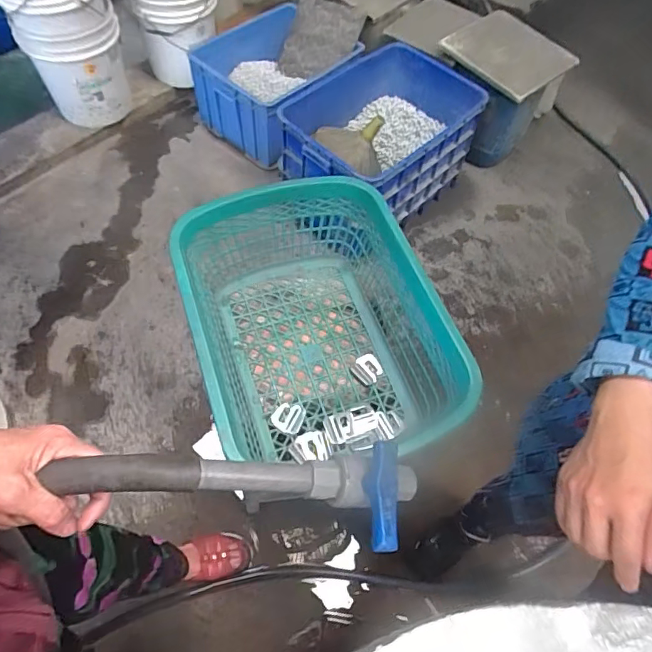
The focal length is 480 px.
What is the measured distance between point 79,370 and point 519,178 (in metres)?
1.742

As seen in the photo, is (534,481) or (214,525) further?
(214,525)

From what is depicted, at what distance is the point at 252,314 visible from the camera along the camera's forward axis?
2.800 ft

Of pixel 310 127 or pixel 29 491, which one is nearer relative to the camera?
pixel 29 491

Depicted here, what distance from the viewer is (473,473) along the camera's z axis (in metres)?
1.313

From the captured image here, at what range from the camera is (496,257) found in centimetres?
171.9

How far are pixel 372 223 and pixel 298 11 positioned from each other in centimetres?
146.6

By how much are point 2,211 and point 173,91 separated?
792 millimetres

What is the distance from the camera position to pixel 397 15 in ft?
6.113

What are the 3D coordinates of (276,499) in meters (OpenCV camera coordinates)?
(-0.122, 0.432, 1.203)

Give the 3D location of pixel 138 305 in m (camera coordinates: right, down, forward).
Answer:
(-0.613, -0.066, 1.580)

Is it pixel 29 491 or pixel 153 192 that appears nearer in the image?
pixel 29 491

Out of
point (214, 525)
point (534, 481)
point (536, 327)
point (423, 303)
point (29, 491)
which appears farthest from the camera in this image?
point (536, 327)

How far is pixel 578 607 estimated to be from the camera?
0.412m

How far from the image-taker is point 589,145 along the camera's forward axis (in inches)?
76.62

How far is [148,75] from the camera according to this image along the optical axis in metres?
2.023

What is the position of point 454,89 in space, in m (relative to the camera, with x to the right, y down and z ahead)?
(0.438, -0.805, 1.647)

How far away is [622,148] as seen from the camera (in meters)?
2.002

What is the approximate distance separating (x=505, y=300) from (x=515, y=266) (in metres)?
0.139

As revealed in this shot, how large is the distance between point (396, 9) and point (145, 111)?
1.041m

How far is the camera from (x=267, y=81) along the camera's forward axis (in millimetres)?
1937

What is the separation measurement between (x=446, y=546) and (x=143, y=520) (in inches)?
30.68

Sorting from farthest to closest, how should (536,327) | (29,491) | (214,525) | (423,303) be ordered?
(536,327) → (214,525) → (423,303) → (29,491)
